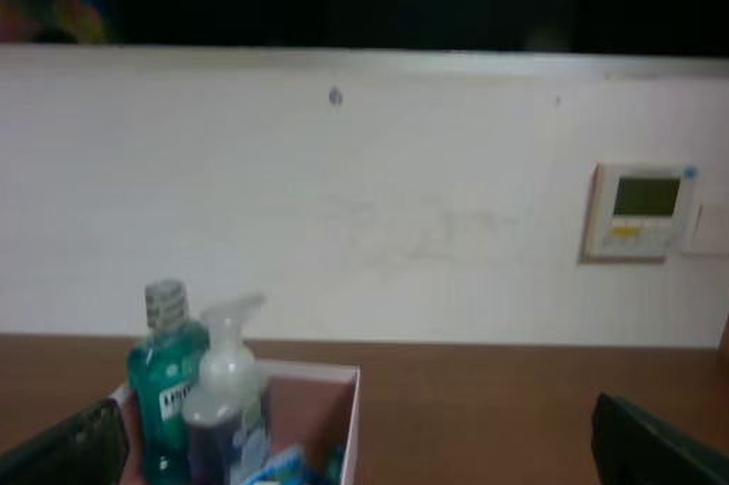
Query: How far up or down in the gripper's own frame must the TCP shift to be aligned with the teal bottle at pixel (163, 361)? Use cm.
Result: For the arm to point straight at the teal bottle at pixel (163, 361), its up/down shift in the gripper's own frame is 15.8 centimeters down.
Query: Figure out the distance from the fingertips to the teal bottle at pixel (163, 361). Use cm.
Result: Around 31.1 centimeters to the teal bottle at pixel (163, 361).
